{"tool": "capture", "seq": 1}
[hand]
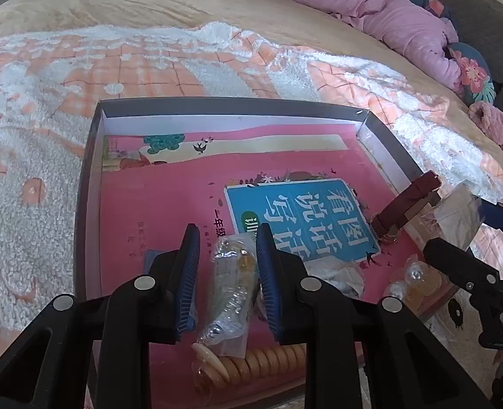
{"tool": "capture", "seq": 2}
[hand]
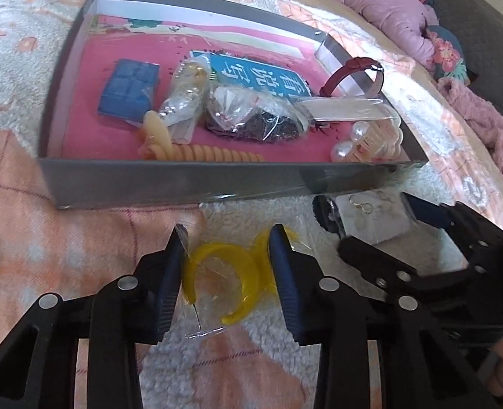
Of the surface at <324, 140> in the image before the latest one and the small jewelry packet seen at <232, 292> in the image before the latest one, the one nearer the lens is the small jewelry packet seen at <232, 292> in the image before the latest one.
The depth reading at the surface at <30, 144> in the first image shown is 18.0 cm.
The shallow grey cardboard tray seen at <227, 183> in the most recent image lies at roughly 13.1 cm from the camera.
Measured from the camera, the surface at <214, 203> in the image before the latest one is 19.7 cm away.
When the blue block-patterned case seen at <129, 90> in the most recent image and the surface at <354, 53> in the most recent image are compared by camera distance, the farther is the surface at <354, 53> in the most recent image.
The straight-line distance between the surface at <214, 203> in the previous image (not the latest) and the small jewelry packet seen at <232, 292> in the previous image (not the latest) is 7.8 cm.
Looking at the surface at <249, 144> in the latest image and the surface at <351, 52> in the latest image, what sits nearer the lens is the surface at <249, 144> in the latest image.
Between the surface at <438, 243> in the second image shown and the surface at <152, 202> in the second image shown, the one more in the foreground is the surface at <152, 202> in the second image shown.
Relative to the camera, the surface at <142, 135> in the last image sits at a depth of 14.8 cm.
